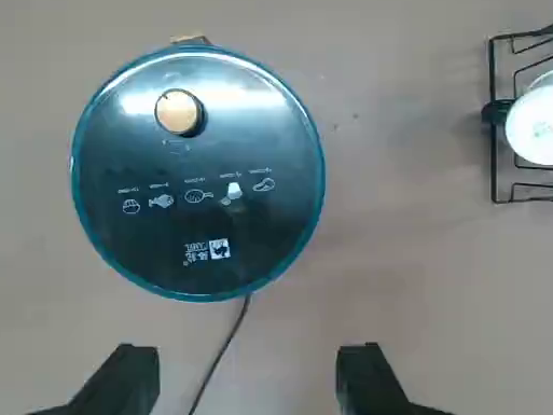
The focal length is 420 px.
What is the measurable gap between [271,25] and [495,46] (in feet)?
1.008

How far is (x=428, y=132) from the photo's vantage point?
0.589m

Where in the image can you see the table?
(445, 281)

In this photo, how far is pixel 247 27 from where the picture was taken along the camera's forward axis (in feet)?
1.887

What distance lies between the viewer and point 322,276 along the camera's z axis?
2.030 feet

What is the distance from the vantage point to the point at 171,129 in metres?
0.315

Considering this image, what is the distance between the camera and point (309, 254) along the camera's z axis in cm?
61.5

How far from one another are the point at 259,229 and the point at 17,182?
452mm

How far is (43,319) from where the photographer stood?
63.4 cm

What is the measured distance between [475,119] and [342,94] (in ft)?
0.628

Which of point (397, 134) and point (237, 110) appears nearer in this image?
point (237, 110)

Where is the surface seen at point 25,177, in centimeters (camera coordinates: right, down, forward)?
(-36.6, -4.4, 60.6)

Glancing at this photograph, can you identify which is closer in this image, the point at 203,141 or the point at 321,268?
the point at 203,141

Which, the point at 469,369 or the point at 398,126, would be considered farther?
the point at 469,369

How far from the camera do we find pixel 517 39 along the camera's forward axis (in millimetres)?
569

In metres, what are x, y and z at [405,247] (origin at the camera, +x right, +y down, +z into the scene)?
(0.190, 0.059, 0.611)

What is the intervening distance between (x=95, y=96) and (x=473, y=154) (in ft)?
1.632

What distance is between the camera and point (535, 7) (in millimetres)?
566
